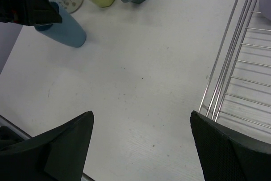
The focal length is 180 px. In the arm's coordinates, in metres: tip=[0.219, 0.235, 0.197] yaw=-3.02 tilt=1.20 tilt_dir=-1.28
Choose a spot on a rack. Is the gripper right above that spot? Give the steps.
Rack: pixel (228, 68)
Going straight down, the gripper lands at: (183, 126)
Error right in the picture ≈ 0.085 m
Error up in the picture ≈ 0.097 m
Picture right, in the arm's axes = (cos(yaw), sin(yaw)) = (cos(-3.02), sin(-3.02)) = (-0.993, -0.121)
Picture up, in the arm's axes = (-sin(yaw), cos(yaw)) = (0.121, -0.993)
Move = error right × picture right + error up × picture up = 0.085 × (-0.993, -0.121) + 0.097 × (0.121, -0.993) = (-0.073, -0.107) m
Goal = tip + move = (0.219, 0.235) + (-0.073, -0.107) = (0.146, 0.128) m
Distance to move = √((-0.073)² + (-0.107)²) = 0.130 m
Lined up (within 0.02 m)? 0.130 ≥ 0.02, so no
